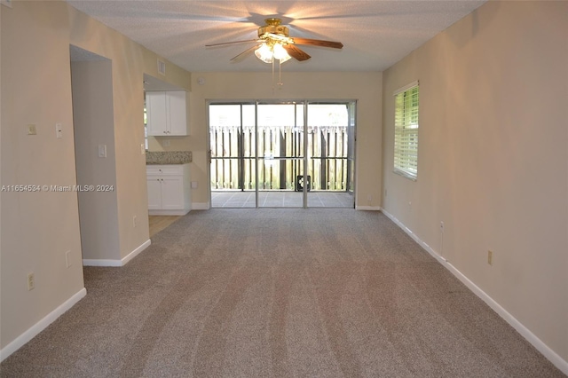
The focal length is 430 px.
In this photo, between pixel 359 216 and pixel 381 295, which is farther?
pixel 359 216

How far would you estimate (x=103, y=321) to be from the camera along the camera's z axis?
315cm

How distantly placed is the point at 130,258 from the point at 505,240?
3.68 metres

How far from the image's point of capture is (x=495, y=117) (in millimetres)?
3281

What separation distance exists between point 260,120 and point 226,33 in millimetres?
3420

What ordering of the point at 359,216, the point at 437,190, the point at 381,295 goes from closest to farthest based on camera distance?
the point at 381,295
the point at 437,190
the point at 359,216

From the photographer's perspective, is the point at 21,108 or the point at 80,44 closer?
the point at 21,108

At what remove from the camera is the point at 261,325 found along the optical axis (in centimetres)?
307

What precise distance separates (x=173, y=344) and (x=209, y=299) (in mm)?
781

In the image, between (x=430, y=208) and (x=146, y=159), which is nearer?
(x=430, y=208)

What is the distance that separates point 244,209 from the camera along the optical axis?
25.4 feet

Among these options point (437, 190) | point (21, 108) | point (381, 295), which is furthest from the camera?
point (437, 190)

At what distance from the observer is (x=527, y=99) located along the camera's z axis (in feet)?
9.30

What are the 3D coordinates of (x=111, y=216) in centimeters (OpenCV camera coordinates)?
(-179, 28, 441)

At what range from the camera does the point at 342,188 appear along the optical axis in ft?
27.3

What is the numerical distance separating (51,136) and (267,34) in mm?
2030

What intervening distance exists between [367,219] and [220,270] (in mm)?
3225

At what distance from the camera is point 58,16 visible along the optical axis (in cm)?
324

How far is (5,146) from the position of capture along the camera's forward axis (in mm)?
2648

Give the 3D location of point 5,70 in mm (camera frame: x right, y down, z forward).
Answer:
(-1730, -737, 2650)

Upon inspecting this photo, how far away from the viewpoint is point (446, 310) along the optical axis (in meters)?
3.30

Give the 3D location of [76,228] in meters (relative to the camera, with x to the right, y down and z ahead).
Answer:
(-1.73, 0.33, 3.55)

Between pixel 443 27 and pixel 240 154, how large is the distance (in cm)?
474
